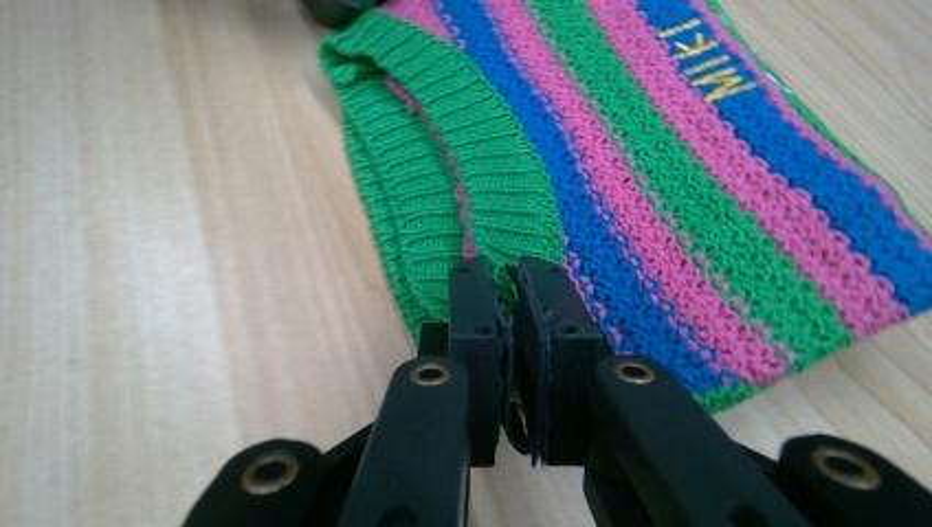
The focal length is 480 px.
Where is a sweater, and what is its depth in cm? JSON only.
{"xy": [660, 165], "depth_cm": 11.6}
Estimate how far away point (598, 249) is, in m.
0.103
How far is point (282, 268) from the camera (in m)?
0.122
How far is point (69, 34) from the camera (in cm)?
15.2
